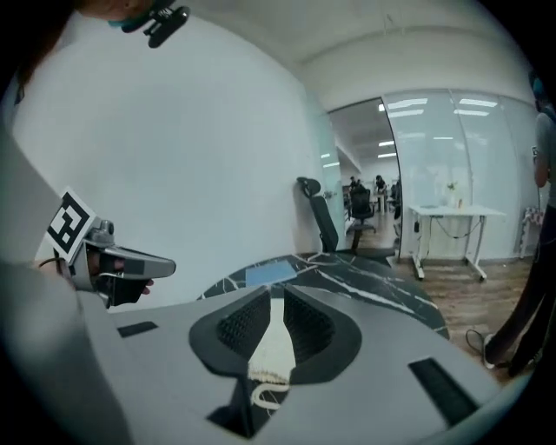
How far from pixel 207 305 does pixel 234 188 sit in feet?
2.065

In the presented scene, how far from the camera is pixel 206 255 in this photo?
1.686 feet

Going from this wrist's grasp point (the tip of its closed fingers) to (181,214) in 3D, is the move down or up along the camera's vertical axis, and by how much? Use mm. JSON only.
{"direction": "up", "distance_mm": 83}

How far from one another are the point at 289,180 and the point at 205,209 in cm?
67.5

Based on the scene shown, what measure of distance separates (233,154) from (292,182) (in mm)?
531

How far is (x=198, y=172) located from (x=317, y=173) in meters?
1.233

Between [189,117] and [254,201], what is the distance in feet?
1.733

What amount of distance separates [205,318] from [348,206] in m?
3.836

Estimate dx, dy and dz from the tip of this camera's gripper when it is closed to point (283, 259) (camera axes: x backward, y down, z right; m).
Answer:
(-0.566, 0.145, 0.045)

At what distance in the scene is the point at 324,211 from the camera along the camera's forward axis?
100.5 cm

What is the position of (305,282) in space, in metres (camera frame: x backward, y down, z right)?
(-0.465, 0.232, 0.110)

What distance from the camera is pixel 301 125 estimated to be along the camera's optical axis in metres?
1.148

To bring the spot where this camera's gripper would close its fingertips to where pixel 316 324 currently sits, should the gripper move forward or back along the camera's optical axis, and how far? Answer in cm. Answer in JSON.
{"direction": "back", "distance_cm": 4.2}

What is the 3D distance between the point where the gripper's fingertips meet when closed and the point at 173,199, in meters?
0.512

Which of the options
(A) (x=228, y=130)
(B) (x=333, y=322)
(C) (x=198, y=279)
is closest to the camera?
(B) (x=333, y=322)

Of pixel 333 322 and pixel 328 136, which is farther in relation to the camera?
pixel 328 136

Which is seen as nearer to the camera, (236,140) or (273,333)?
(273,333)

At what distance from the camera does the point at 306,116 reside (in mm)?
1246

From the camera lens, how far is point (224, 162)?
0.578 meters

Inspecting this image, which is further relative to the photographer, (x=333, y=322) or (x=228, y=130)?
(x=228, y=130)

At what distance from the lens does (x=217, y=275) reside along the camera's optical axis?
21.49 inches

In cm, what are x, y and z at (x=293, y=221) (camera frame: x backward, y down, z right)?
(-101.3, -0.6, 13.1)

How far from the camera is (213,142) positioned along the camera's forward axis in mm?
526

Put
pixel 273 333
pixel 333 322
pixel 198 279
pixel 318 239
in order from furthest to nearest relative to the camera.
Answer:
pixel 318 239
pixel 198 279
pixel 273 333
pixel 333 322

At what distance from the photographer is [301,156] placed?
1.137 m

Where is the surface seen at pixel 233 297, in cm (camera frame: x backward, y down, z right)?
(-7.7, 5.0, -2.9)

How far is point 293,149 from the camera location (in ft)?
3.375
